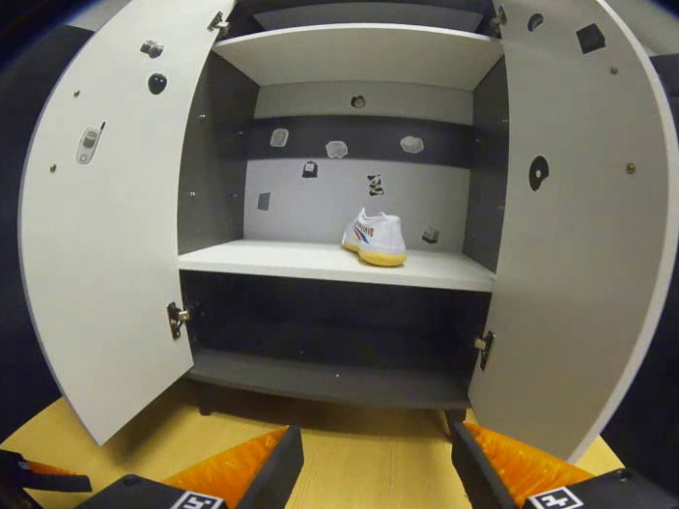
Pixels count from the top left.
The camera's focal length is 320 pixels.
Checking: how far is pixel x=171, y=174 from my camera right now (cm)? 39.3
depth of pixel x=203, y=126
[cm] 45.5
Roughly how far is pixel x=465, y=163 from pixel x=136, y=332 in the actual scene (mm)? 678
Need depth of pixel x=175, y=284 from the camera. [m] 0.426
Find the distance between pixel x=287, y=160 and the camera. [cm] 65.3
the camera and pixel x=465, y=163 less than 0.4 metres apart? no
